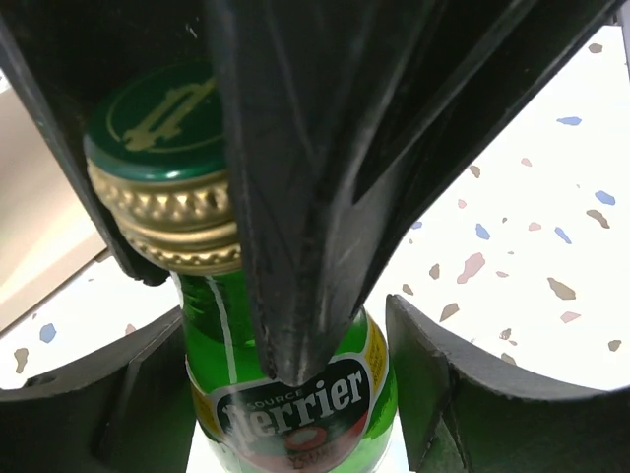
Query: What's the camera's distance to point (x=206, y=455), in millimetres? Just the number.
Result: 226
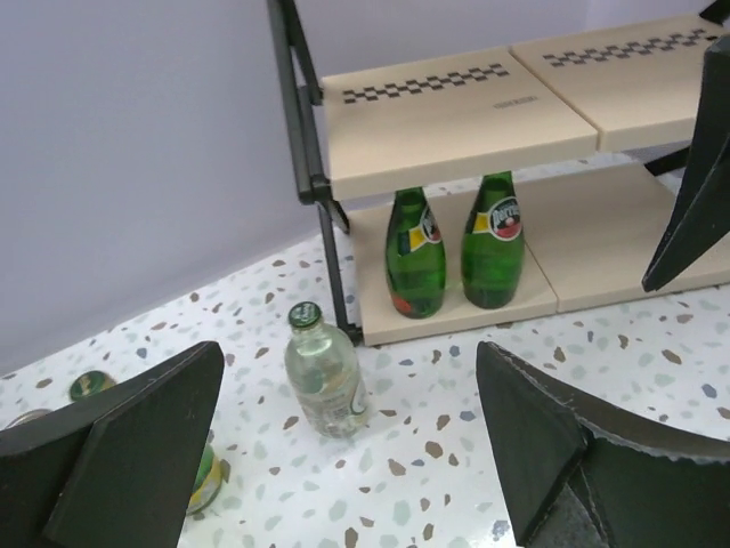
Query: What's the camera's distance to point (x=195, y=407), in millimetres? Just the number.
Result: 125
